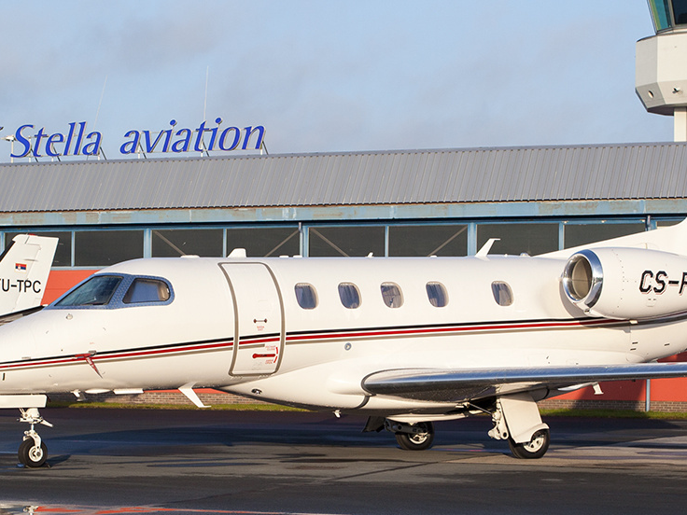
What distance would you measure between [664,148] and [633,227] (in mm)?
2569

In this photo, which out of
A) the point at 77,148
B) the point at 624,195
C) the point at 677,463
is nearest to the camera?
the point at 677,463

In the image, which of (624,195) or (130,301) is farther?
(624,195)

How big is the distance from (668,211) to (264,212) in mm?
11942

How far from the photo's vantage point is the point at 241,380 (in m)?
20.2

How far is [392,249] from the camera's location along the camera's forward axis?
4192 centimetres

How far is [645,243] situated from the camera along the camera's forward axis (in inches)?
960

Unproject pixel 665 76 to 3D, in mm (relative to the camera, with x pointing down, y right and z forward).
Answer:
(-6080, 10828, 48001)

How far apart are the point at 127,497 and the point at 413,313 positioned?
7.62 meters

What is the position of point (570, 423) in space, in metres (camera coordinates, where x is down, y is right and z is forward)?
(3.90, 5.33, 32.99)

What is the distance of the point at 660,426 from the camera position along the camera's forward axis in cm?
3136

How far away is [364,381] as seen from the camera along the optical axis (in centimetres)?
2020

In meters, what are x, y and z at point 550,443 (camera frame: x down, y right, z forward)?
(3.39, 3.75, 25.49)

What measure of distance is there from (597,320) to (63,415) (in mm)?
16560

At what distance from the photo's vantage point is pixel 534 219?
40.7 metres

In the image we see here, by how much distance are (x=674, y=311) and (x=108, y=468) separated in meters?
9.92

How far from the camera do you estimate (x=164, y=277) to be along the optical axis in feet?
64.0

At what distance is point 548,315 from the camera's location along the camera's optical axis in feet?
74.3

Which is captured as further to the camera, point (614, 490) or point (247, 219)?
point (247, 219)

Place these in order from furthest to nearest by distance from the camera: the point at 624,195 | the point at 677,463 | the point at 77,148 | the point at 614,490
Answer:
the point at 77,148
the point at 624,195
the point at 677,463
the point at 614,490

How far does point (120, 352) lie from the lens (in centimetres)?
1877

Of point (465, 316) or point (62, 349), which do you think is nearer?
point (62, 349)

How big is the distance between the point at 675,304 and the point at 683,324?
0.83 m
